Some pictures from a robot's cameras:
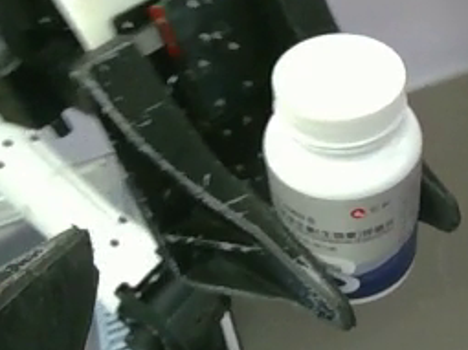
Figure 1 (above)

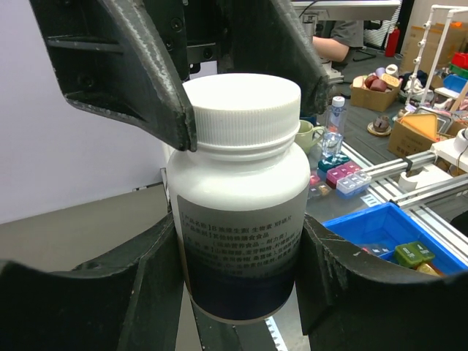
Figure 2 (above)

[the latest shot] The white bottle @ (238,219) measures 4.6 cm across.
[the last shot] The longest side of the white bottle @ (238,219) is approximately 9.4 cm.
